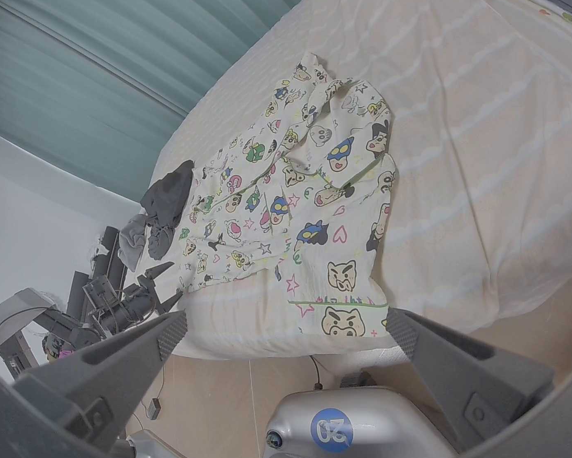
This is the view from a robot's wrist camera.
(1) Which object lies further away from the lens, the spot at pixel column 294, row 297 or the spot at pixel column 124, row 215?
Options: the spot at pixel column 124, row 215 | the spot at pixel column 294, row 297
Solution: the spot at pixel column 124, row 215
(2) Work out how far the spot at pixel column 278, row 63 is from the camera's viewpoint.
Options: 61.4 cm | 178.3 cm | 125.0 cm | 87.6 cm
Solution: 61.4 cm
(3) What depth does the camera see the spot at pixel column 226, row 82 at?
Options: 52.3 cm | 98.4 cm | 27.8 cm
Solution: 98.4 cm
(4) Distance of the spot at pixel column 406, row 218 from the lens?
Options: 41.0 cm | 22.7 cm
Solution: 22.7 cm
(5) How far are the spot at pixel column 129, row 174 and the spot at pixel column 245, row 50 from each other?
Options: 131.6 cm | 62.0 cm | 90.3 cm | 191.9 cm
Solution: 191.9 cm
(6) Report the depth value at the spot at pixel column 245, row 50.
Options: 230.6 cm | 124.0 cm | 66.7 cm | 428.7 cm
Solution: 124.0 cm
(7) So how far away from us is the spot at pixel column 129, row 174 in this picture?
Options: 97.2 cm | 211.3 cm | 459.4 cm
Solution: 211.3 cm
